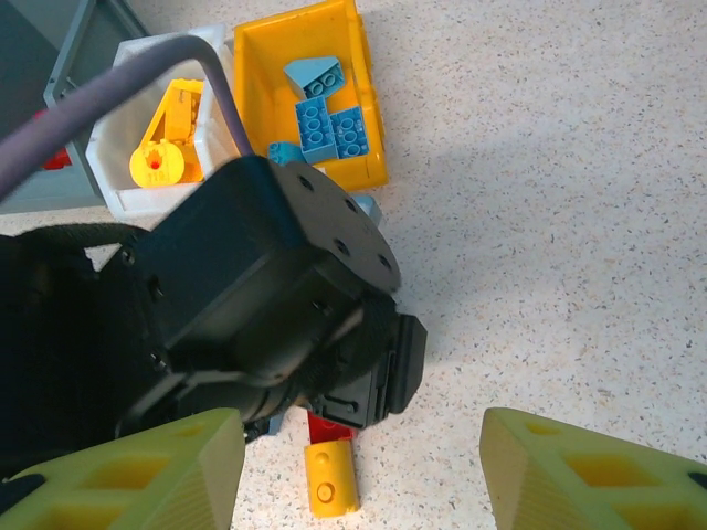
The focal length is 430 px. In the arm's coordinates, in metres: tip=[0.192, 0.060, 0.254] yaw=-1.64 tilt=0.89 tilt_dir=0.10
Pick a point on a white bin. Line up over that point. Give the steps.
White bin: at (111, 138)
Where the gripper would land: (430, 449)
Error right in the image ≈ -0.280 m
Error up in the image ≈ 0.275 m
Image right, in the arm's axes = (cos(yaw), sin(yaw)) = (cos(-1.64), sin(-1.64)) = (-0.069, -0.998)
Image up, in the arm's axes = (-sin(yaw), cos(yaw)) = (0.998, -0.069)
Move = error right × image right + error up × image up = -0.280 × (-0.069, -0.998) + 0.275 × (0.998, -0.069) = (0.294, 0.260) m
Target = tip + move = (0.192, 0.060) + (0.294, 0.260) = (0.486, 0.320) m
Distance to move = √(0.294² + 0.260²) = 0.392 m
Lined up already (within 0.02 m)? 0.392 ≥ 0.02, so no
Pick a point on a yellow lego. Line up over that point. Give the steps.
Yellow lego: at (333, 477)
Where the gripper would land: (430, 449)
Error right in the image ≈ -0.066 m
Error up in the image ≈ -0.019 m
Image right, in the arm's axes = (cos(yaw), sin(yaw)) = (cos(-1.64), sin(-1.64)) = (-0.069, -0.998)
Image up, in the arm's axes = (-sin(yaw), cos(yaw)) = (0.998, -0.069)
Move = error right × image right + error up × image up = -0.066 × (-0.069, -0.998) + (-0.019) × (0.998, -0.069) = (-0.014, 0.067) m
Target = tip + move = (0.192, 0.060) + (-0.014, 0.067) = (0.178, 0.127) m
Distance to move = √((-0.014)² + 0.067²) = 0.068 m
Lined up already (within 0.02 m)? 0.068 ≥ 0.02, so no
